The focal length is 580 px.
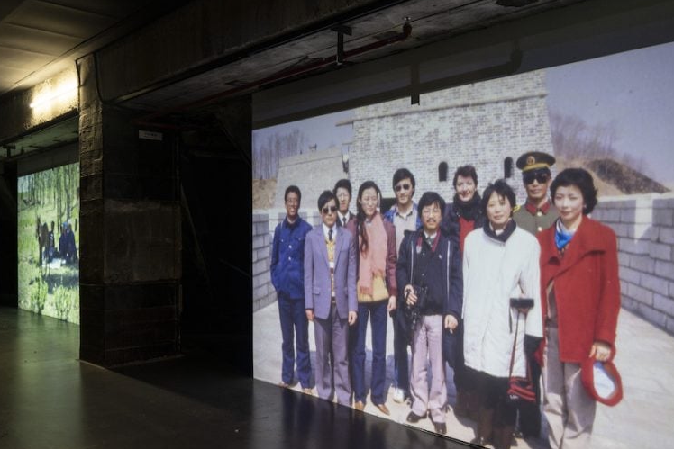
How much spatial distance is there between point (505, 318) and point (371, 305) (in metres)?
1.23

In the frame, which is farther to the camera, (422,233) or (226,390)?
(226,390)

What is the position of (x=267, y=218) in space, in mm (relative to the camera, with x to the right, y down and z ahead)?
(-677, -62, 5643)

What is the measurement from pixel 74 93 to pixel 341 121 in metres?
3.92

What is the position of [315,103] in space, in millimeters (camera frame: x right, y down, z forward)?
(-185, -1063, 5085)

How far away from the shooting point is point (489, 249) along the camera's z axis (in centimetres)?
379

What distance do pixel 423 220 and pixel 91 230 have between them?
412 centimetres

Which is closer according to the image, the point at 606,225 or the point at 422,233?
the point at 606,225

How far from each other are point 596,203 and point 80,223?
18.4ft

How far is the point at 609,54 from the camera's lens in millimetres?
3214

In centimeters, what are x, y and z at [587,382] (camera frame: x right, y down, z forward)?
(143, 90, 330)

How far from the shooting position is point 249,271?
8322mm

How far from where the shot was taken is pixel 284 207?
5453mm

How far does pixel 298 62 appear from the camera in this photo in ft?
15.4

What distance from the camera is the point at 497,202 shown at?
373cm

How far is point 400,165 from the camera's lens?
14.4 ft

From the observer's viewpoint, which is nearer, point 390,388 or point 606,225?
point 606,225

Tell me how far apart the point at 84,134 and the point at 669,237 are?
6.04 m

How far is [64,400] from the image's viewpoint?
5129 millimetres

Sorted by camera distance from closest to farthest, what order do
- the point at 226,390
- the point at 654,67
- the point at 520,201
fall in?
the point at 654,67 < the point at 520,201 < the point at 226,390

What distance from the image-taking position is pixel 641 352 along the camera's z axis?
309cm

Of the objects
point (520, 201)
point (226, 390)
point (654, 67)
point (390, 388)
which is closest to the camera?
point (654, 67)

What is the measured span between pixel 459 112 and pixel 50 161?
8.80 meters
